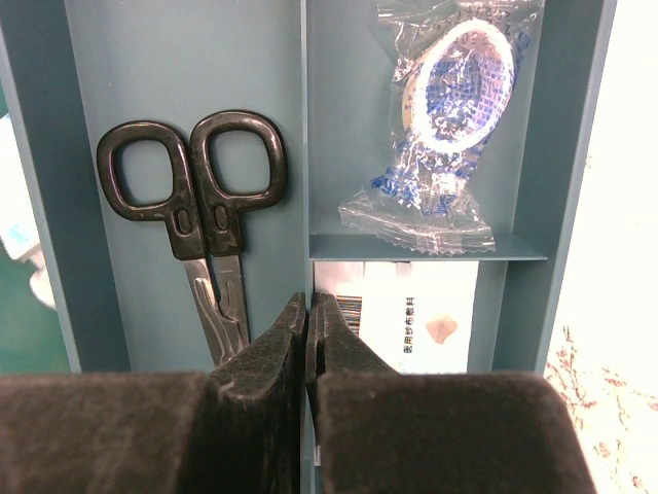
Query: open gripper how much for the bagged tape roll at [458, 92]?
Result: I'd say 0.030 metres.
Query: camera to the bagged tape roll at [458, 92] distance pls
Result: It's roughly 0.123 metres from the lens.
Query: Tell me how far it is between the bagged tape roll at [458, 92] and the black-handled metal scissors at [199, 213].
Result: That's roughly 0.091 metres.
